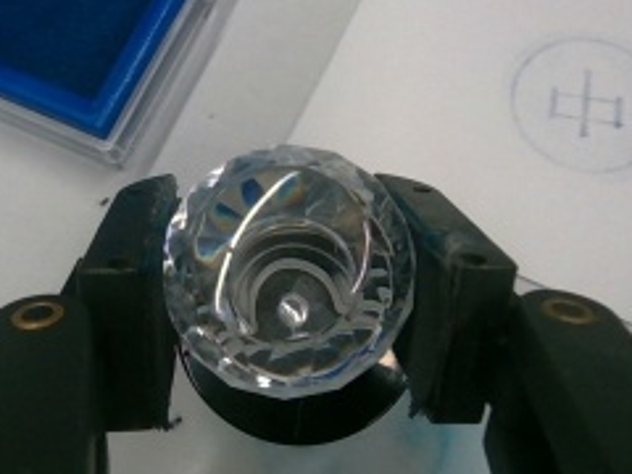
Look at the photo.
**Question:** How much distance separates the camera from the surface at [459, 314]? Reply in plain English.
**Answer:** Estimated at 0.086 m.

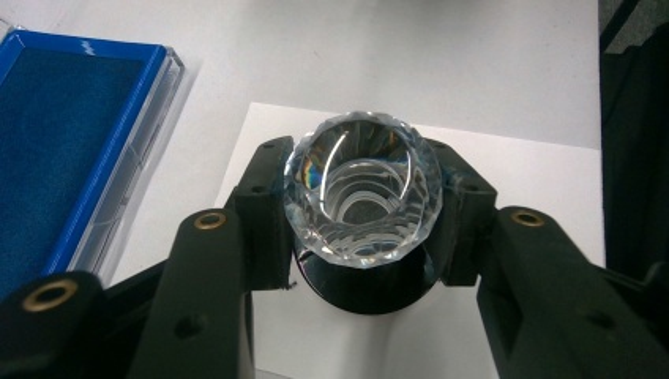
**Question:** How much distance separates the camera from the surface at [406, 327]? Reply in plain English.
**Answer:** Estimated at 0.117 m.

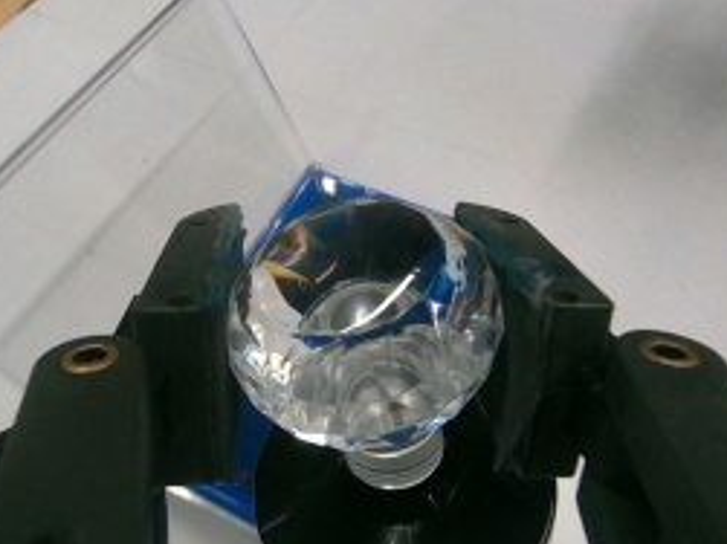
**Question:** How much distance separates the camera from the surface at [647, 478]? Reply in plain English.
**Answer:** Estimated at 0.068 m.

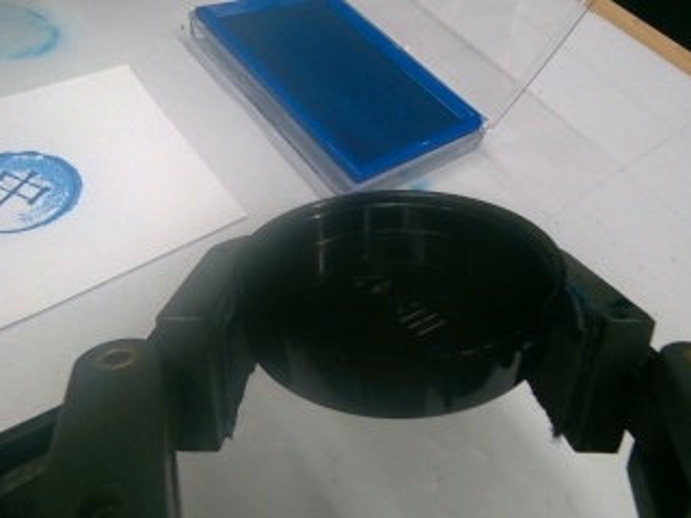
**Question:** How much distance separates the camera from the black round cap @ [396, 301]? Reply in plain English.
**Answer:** Estimated at 0.107 m.

